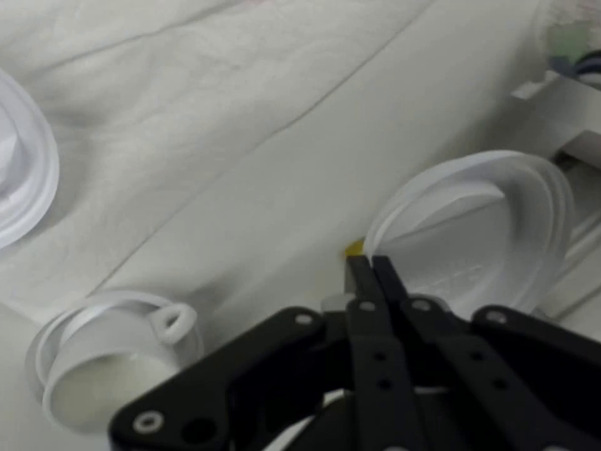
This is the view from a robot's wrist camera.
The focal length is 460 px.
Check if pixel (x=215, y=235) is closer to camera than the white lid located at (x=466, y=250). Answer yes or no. no
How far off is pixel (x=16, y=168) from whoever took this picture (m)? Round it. roughly 0.19 m
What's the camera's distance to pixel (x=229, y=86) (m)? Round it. roughly 0.21 m
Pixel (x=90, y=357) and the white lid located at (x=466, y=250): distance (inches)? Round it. roughly 7 in
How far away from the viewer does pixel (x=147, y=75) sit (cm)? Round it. roughly 20 cm
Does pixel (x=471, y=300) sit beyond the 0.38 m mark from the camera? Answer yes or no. no
